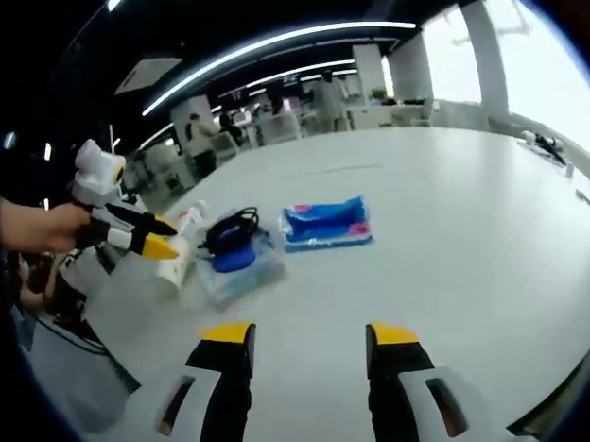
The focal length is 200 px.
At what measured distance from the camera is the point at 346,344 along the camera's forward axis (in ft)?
0.51

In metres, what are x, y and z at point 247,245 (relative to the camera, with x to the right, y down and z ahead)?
(-0.075, 0.038, 0.308)

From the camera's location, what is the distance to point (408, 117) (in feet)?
8.45

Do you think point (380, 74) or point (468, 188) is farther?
point (380, 74)

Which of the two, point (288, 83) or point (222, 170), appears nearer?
point (222, 170)

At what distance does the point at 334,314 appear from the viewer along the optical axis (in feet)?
0.61

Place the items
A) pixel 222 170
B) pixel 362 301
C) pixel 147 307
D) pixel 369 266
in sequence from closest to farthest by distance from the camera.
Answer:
pixel 362 301 < pixel 369 266 < pixel 147 307 < pixel 222 170

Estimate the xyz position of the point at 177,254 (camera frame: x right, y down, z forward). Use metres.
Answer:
(-0.151, 0.041, 0.221)

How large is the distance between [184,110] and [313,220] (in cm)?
530.1

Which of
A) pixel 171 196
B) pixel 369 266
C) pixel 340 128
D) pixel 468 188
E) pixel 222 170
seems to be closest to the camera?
pixel 369 266

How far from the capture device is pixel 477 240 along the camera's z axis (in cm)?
19.5

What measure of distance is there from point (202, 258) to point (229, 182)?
0.42 m

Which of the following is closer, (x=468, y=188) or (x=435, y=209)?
(x=435, y=209)

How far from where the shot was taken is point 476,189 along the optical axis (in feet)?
0.95

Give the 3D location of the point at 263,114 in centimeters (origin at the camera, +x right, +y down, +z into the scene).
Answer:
(-58.4, -190.3, 318.4)

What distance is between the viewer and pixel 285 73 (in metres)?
4.20

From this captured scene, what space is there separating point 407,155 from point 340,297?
0.50m

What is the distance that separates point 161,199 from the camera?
153.96 inches

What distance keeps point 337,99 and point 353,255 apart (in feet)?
8.94

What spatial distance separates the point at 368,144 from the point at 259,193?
1.457ft

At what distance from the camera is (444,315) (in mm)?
139

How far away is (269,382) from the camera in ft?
0.45

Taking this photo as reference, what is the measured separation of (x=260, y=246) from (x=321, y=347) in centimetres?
18.3
